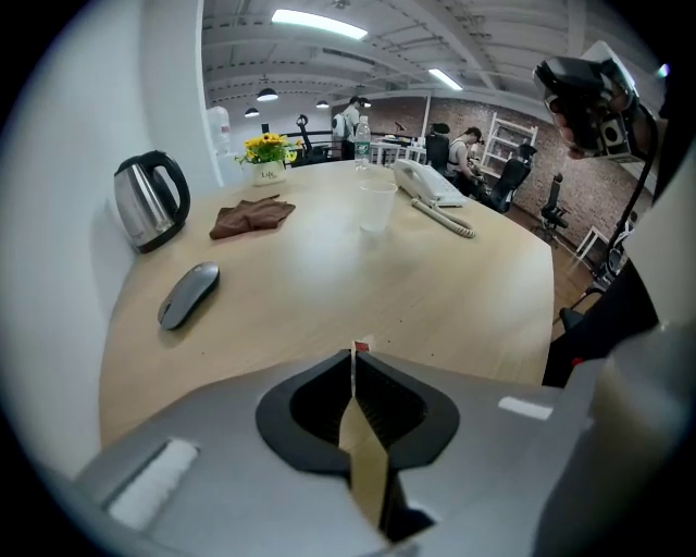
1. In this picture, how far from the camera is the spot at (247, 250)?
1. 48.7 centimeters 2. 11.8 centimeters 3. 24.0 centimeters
3.
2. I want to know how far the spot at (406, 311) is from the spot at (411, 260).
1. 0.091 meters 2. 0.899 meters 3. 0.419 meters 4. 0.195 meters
1.
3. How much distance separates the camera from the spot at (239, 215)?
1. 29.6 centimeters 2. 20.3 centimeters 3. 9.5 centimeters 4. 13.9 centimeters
1.
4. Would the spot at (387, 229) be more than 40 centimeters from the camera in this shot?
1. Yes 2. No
2.
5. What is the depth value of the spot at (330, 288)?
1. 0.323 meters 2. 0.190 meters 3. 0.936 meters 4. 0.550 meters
2.
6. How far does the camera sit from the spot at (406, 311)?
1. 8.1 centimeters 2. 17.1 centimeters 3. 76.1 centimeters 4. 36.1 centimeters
2.
